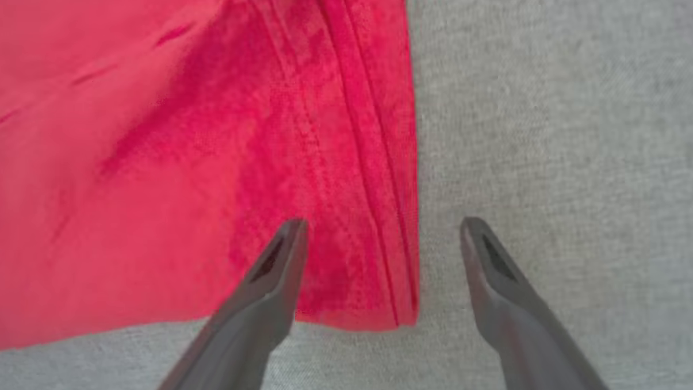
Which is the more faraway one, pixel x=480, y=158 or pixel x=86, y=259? Pixel x=86, y=259
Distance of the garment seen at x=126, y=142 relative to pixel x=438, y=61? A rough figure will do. 11 cm
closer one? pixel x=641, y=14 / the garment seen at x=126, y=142 Pixel x=641, y=14
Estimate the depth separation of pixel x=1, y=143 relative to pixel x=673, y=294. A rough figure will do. 7 cm
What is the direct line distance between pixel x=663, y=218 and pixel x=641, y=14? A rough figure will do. 6 cm
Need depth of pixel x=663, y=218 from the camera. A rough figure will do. 10 cm
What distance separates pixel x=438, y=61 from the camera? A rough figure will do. 11 cm
